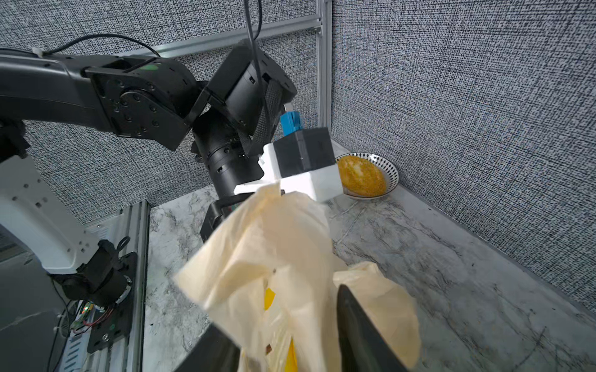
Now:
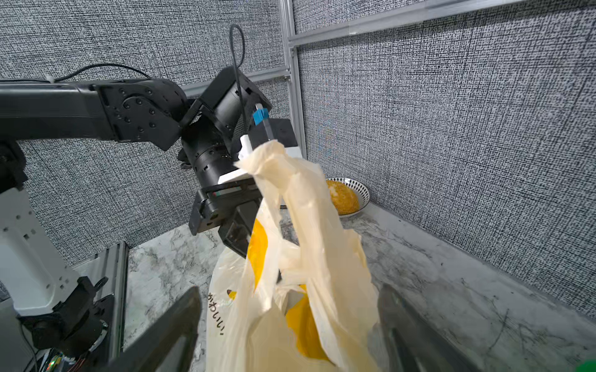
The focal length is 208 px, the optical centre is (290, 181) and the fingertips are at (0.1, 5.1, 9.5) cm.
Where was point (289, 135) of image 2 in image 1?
[327, 151]
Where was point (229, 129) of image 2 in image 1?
[244, 124]
